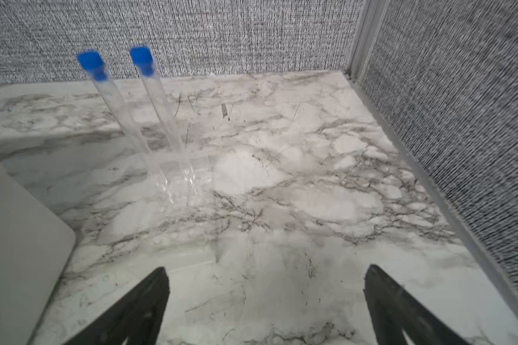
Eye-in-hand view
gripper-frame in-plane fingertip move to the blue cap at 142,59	Left by 10 cm / up by 9 cm.
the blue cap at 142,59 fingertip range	18 cm.
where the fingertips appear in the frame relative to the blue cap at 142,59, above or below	Below.
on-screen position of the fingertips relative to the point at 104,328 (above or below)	Above.
